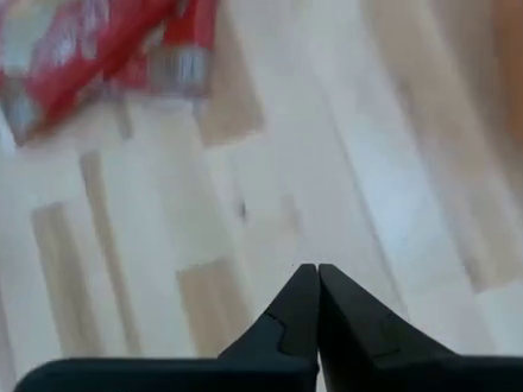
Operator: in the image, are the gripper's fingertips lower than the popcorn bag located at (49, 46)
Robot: Yes.
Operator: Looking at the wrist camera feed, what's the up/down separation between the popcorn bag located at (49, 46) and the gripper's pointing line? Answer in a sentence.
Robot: It's 7.3 cm up.
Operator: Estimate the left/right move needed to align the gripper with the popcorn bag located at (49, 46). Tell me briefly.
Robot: Looks like 17.4 cm to the left.
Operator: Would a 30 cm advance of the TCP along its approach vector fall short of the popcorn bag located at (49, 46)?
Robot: no
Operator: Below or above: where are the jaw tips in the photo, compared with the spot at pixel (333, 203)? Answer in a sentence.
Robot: The jaw tips appear below the spot at pixel (333, 203) in the photo.
